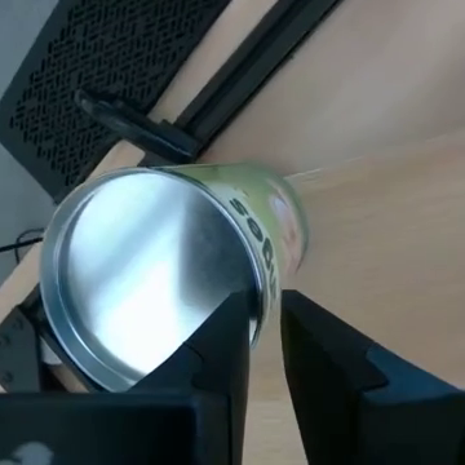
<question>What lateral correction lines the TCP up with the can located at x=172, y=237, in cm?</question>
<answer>It comes to 2.5 cm to the left.</answer>
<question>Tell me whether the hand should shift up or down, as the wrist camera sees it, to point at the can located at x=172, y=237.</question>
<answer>That's a move up.</answer>
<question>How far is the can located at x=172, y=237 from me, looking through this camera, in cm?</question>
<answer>About 12.4 cm from the camera.</answer>
